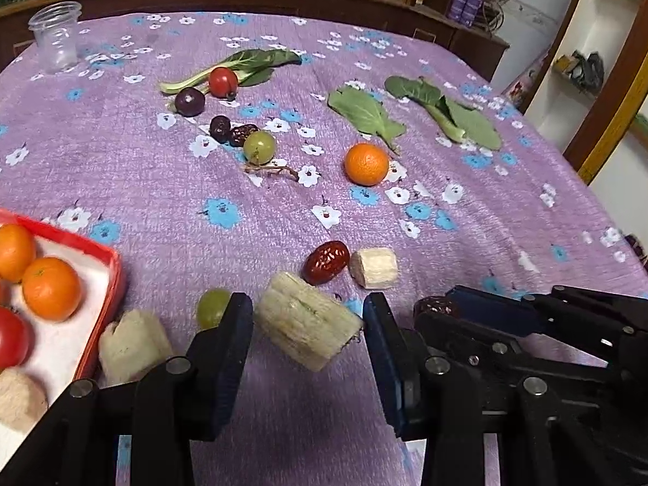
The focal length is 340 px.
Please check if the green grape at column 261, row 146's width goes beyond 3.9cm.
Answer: no
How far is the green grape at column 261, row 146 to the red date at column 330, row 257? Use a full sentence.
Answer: The green grape at column 261, row 146 and the red date at column 330, row 257 are 109mm apart.
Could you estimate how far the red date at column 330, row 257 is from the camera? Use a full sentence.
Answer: The camera sees the red date at column 330, row 257 at a depth of 197mm.
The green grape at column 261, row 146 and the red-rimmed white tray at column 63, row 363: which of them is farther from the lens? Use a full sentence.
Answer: In this photo, of the green grape at column 261, row 146 and the red-rimmed white tray at column 63, row 363, the more distant one is the green grape.
